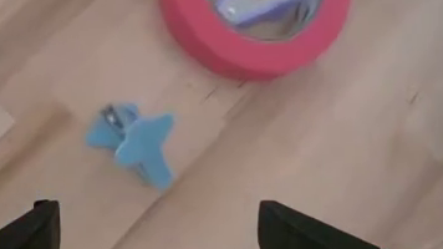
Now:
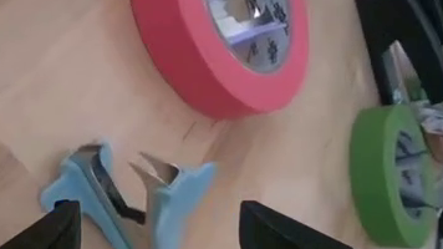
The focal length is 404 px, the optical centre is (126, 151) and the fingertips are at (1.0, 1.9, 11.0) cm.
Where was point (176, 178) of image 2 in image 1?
[132, 124]
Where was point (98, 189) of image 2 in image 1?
[116, 133]
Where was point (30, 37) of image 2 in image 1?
[85, 43]
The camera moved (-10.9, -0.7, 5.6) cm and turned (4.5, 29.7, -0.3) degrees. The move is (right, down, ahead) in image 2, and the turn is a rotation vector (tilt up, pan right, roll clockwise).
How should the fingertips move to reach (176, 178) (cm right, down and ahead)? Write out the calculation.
In image 1: (132, 124)
Lens distortion: small
With the camera's turn undone = (132, 124) rotated by (-4.5, -29.7, 0.3) degrees = (-96, 154)
Disparity in x = -96 - 176 = -272 px
Pixels from centre = -96 - 126 = -222 px
Depth = (focal length · move right - pixels from centre · move ahead) / disparity = (404 · (-10.9) - (-222) · 5.6) / (-272) = (-4403.6 - (-1243.2)) / (-272) = -3160.4 / (-272) = 11.6 cm
Right of the camera = (x - centre x) · depth / focal length = (176 - 126) · 11.6 / 404 = 1.4 cm
Down from the camera = (y - centre y) · depth / focal length = (178 - 151) · 11.6 / 404 = 0.8 cm
Offset = (right, down, depth) - fingertips = (1.4, 0.8, 11.6) - (1.0, 1.9, 11.0) = (0.4, -1.1, 0.6) cm
Between the fingers? maybe
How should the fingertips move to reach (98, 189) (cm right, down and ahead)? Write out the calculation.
In image 1: (116, 133)
Lens distortion: small
With the camera's turn undone = (116, 133) rotated by (-4.5, -29.7, 0.3) degrees = (-118, 164)
Disparity in x = -118 - 98 = -216 px
Pixels from centre = -118 - 126 = -244 px
Depth = (focal length · move right - pixels from centre · move ahead) / disparity = (404 · (-10.9) - (-244) · 5.6) / (-216) = (-4403.6 - (-1366.4)) / (-216) = -3037.2 / (-216) = 14.1 cm
Right of the camera = (x - centre x) · depth / focal length = (98 - 126) · 14.1 / 404 = -1.0 cm
Down from the camera = (y - centre y) · depth / focal length = (189 - 151) · 14.1 / 404 = 1.3 cm
Offset = (right, down, depth) - fingertips = (-1.0, 1.3, 14.1) - (1.0, 1.9, 11.0) = (-2.0, -0.6, 3.1) cm
Between the fingers? no
